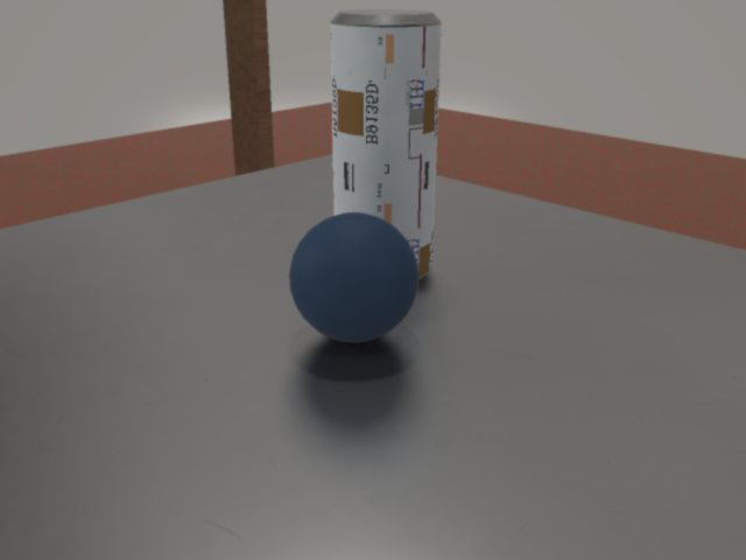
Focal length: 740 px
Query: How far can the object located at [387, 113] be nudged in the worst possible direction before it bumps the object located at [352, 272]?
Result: 1 inch.
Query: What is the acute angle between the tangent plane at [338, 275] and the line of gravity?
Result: 25 deg.
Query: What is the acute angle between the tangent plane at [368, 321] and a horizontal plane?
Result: 72 deg.
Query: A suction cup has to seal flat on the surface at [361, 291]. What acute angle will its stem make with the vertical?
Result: 77 deg.
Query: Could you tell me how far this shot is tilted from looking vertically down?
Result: 67 deg.
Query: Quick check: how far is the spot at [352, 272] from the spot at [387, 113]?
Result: 4 inches.
